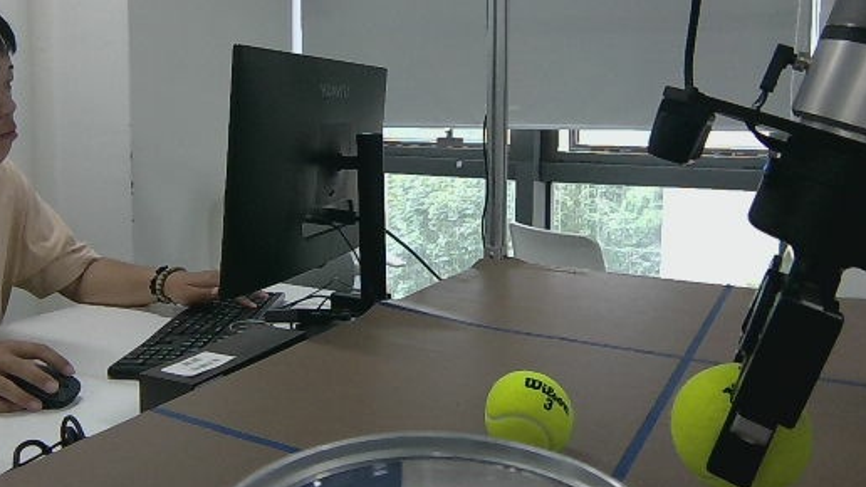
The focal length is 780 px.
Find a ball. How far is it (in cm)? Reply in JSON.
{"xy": [527, 407], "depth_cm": 59.0}
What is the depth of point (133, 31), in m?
2.201
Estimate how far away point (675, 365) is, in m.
0.832
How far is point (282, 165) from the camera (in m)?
1.053
